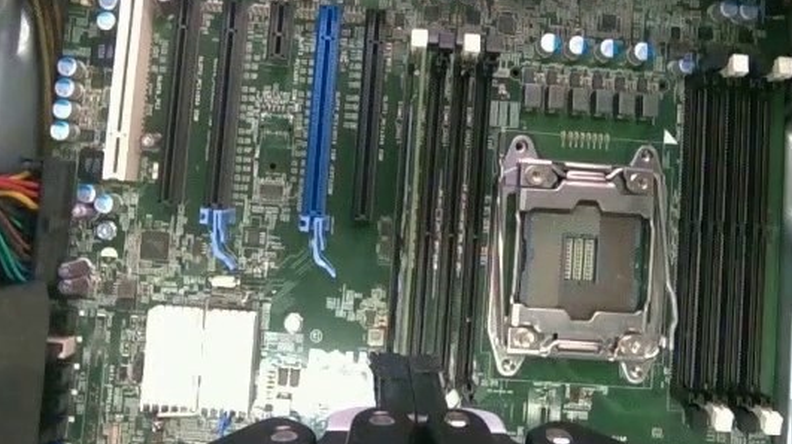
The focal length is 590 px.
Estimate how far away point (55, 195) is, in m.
0.23
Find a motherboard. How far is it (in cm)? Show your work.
Location: (354, 140)
Edges: (78, 203), (777, 219)
Apparent size = sqrt((777 - 78)^2 + (219 - 203)^2) = 699 px
Physical size: about 30.4 cm
Distance from the camera = focal length * physical size / apparent size = 590 * 30.4 / 699 = 25.7 cm
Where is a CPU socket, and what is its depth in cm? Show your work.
Location: (579, 271)
Edges: (578, 358), (588, 165)
Apparent size = sqrt((588 - 578)^2 + (358 - 165)^2) = 193 px
Physical size: about 8.3 cm
Distance from the camera = focal length * physical size / apparent size = 590 * 8.3 / 193 = 25.4 cm
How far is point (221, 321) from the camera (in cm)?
24.3
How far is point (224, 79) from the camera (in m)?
0.25
